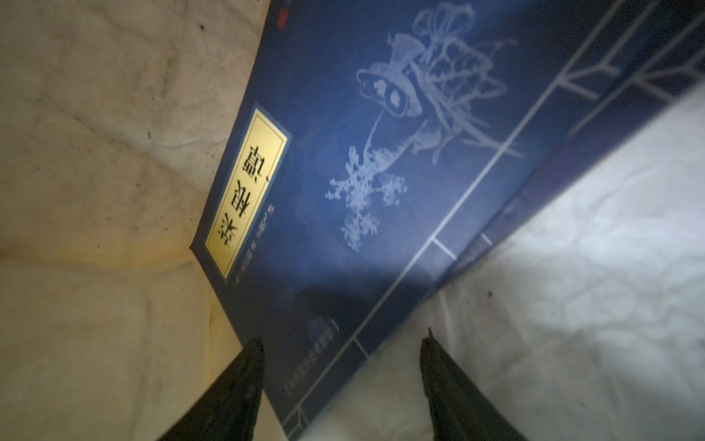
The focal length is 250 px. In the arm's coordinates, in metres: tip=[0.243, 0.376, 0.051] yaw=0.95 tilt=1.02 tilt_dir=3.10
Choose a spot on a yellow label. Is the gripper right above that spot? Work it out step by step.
Yellow label: pixel (263, 146)
Spot straight below the gripper: (356, 354)
Offset right in the picture ≈ -0.035 m
Offset up in the picture ≈ 0.090 m
Picture right, in the arm's axes = (cos(yaw), sin(yaw)) = (cos(0.95), sin(0.95)) = (0.582, 0.813)
Picture up, in the arm's axes = (-sin(yaw), cos(yaw)) = (-0.813, 0.582)
Move = offset right × picture right + offset up × picture up = -0.035 × (0.582, 0.813) + 0.090 × (-0.813, 0.582) = (-0.094, 0.024) m
New position = tip + move = (0.243, 0.376) + (-0.094, 0.024) = (0.149, 0.400) m
Distance to move = √((-0.094)² + 0.024²) = 0.097 m
Lined up (within 0.02 m)? 0.097 ≥ 0.02, so no
